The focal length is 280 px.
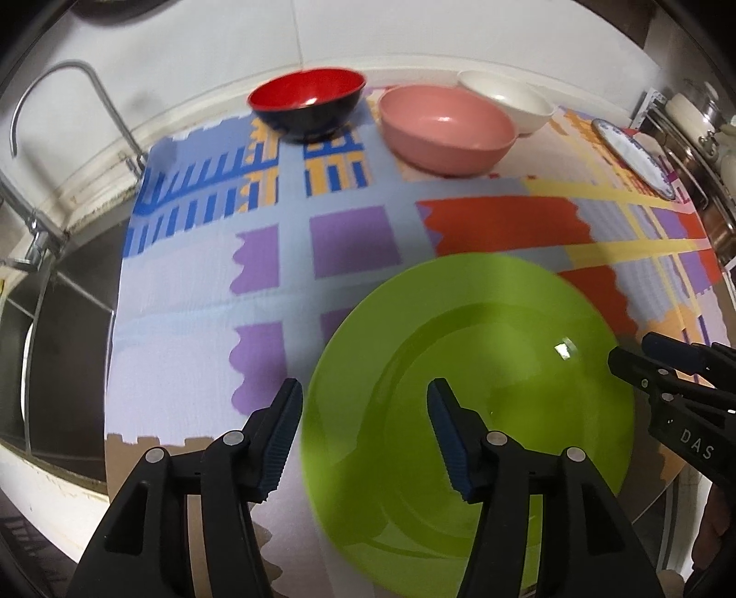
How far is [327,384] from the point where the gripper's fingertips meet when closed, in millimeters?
18

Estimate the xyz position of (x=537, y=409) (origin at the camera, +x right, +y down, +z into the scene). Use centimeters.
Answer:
(10.2, 5.7, 13.7)

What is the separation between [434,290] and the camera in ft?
0.503

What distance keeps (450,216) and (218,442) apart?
8.09 inches

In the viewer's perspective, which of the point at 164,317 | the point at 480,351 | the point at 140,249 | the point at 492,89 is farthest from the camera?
the point at 492,89

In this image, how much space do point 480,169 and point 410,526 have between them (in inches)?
9.91

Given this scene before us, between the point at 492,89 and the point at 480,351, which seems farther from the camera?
the point at 492,89

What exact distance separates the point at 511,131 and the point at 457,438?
242mm

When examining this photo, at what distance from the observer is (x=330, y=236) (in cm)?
19.7

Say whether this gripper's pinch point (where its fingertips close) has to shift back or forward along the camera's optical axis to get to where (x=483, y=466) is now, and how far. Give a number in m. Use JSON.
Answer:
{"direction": "back", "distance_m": 0.063}

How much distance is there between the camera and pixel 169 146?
25.1 centimetres

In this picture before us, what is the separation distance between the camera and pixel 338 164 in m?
0.230

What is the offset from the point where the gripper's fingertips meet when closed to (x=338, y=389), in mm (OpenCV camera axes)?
(-13, 2, 3)

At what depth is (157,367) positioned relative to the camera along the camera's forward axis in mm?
162

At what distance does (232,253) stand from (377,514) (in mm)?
198

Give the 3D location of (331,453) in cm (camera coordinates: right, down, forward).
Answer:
(-1.6, 6.7, 12.2)

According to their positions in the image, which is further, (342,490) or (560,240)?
(560,240)

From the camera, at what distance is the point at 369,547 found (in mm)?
102

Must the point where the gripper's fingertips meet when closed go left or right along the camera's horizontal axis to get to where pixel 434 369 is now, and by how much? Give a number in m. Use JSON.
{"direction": "right", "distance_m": 0.038}

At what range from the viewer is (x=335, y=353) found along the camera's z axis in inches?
5.50

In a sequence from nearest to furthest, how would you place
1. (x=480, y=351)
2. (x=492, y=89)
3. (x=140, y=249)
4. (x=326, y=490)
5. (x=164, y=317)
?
(x=326, y=490)
(x=480, y=351)
(x=164, y=317)
(x=140, y=249)
(x=492, y=89)

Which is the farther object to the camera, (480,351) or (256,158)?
(256,158)

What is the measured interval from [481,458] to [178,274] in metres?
0.233

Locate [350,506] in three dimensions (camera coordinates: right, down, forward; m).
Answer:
(-0.007, 0.092, 0.112)

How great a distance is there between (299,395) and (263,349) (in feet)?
0.215

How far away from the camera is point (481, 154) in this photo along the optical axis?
6.71 inches

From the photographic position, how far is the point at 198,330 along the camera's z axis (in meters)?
0.171
